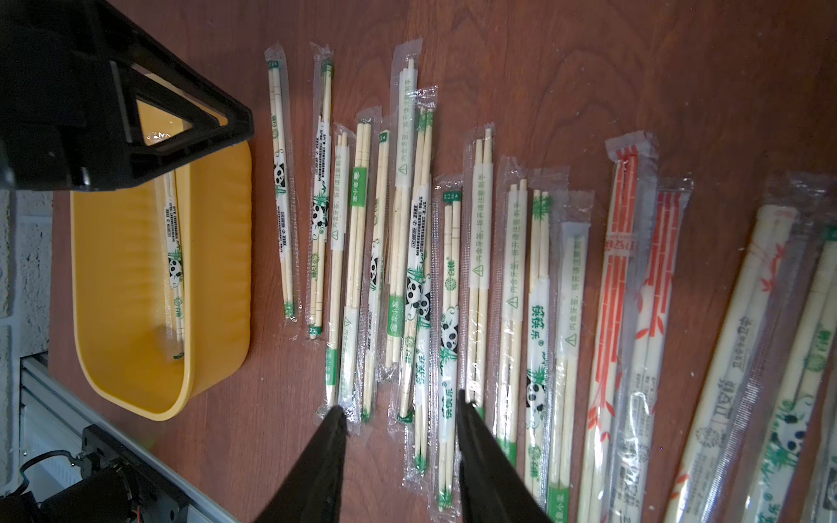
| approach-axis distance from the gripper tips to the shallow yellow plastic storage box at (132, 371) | 5.3 inches. |
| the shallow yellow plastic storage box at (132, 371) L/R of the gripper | Left. |
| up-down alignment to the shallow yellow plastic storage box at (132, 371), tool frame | Down by 4.8 inches. |
